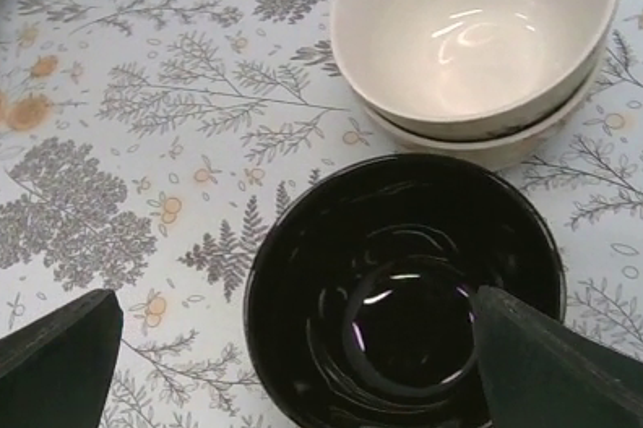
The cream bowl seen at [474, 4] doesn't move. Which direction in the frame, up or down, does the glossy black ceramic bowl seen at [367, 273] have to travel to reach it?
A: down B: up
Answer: B
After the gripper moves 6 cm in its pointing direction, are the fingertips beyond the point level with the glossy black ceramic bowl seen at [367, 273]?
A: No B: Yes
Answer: A
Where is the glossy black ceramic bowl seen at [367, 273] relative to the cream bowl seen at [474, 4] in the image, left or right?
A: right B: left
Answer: B
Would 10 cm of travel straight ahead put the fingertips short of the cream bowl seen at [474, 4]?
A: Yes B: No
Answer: A
